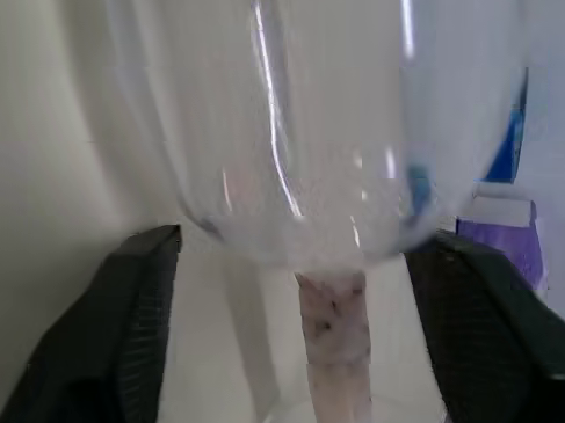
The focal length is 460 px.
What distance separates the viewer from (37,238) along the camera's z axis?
76 millimetres

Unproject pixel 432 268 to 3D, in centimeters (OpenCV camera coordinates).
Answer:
(2.7, 1.0, 8.6)

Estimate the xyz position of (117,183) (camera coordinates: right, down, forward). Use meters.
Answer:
(-0.033, -0.006, 0.090)

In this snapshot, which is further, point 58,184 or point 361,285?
point 361,285

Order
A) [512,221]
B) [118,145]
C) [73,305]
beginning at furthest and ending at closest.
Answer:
[512,221] → [118,145] → [73,305]

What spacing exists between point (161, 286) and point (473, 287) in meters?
0.052

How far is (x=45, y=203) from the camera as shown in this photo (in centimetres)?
7.7

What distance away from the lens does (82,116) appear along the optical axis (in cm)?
8.2

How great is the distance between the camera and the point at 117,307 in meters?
0.064

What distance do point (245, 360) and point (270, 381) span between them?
0.022m

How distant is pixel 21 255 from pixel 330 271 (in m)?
0.058

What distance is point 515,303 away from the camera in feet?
0.232

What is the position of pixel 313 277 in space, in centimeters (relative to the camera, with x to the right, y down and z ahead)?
(0.6, 1.4, 9.8)

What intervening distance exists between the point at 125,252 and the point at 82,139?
2.3 centimetres

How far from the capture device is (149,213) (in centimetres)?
9.2

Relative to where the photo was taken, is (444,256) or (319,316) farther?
(319,316)

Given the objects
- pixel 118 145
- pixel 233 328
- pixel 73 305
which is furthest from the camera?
pixel 233 328

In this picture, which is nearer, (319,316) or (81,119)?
(81,119)

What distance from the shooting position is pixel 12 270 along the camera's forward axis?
0.072 meters

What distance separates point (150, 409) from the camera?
73 mm

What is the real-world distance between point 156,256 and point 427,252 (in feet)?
0.164

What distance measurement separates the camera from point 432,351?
86 millimetres

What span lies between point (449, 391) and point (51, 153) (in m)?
0.078
